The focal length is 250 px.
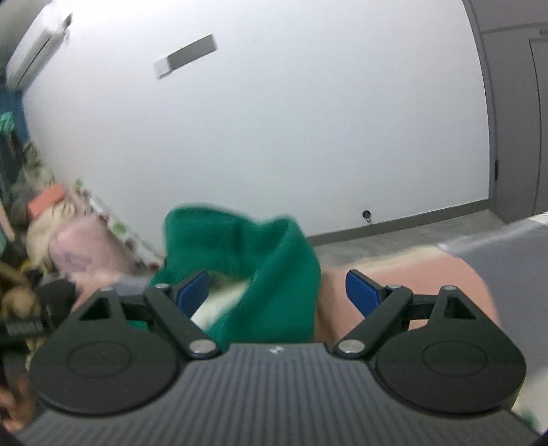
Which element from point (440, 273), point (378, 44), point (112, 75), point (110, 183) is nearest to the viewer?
point (440, 273)

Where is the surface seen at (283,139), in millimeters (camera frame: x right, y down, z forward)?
(13, -353, 1194)

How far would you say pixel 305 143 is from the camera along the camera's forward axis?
1190mm

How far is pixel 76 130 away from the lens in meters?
1.267

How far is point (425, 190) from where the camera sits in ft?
3.941

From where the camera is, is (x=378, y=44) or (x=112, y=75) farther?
(x=112, y=75)

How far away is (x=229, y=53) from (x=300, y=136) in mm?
540

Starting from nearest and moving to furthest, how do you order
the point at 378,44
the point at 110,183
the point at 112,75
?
the point at 378,44 → the point at 112,75 → the point at 110,183

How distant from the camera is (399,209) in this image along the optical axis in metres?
1.268

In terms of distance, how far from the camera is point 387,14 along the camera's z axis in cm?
84.7

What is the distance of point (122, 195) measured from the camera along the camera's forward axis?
144.9 cm

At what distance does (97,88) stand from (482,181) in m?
2.336

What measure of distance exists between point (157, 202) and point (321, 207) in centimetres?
97.4

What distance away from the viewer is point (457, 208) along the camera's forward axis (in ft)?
3.840

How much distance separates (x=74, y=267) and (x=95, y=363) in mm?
1632

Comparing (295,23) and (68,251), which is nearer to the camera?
(295,23)

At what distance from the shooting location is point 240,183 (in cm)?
132.0

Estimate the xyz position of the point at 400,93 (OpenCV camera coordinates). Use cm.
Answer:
(55.8, -56.0, 101.4)

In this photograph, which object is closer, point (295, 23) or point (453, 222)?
point (295, 23)

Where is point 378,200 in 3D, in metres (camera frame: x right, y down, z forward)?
(0.502, -0.071, 1.263)

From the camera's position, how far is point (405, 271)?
21.5 cm

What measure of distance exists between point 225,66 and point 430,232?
1.323 metres

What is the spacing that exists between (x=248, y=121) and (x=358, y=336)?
1223 mm
